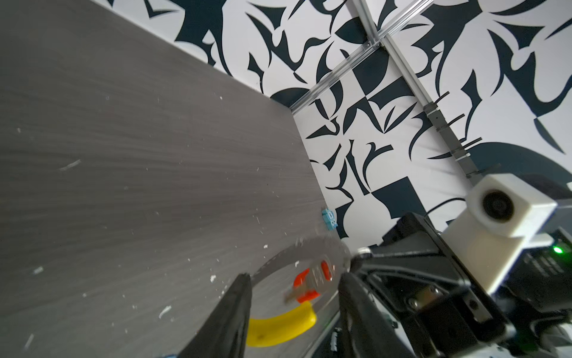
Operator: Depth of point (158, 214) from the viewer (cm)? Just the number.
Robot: 30.8
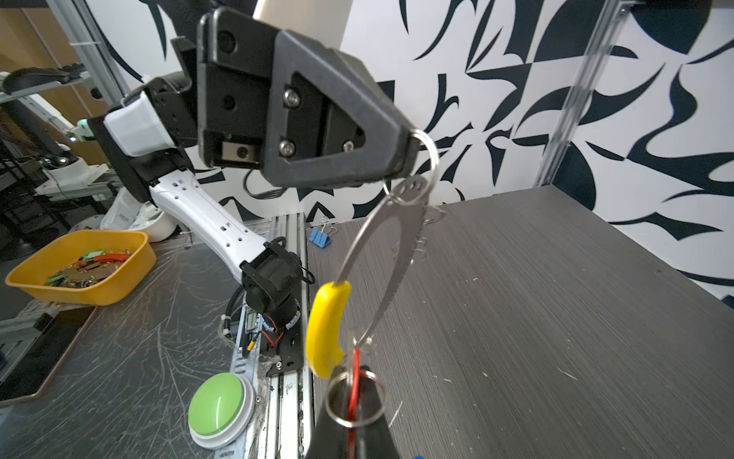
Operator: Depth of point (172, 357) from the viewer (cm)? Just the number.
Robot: 44.0
